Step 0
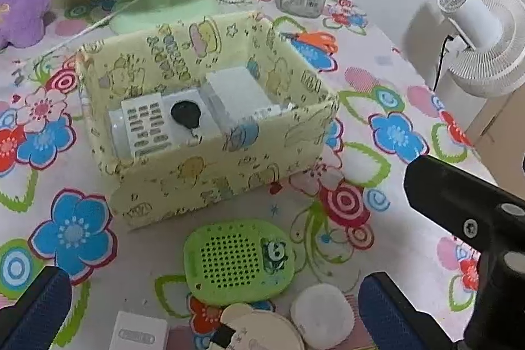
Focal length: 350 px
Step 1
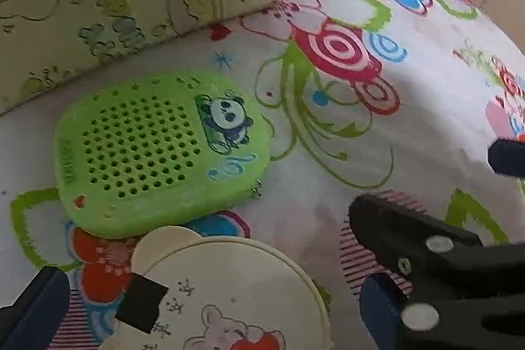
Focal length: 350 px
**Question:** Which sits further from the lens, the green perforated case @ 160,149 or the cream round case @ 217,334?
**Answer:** The green perforated case is farther.

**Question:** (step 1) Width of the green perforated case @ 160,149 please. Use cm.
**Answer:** Probably around 9.2 cm.

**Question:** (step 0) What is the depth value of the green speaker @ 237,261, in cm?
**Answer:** Roughly 28.5 cm from the viewpoint.

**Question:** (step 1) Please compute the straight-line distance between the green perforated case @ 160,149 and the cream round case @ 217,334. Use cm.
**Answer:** I get 7.5 cm.

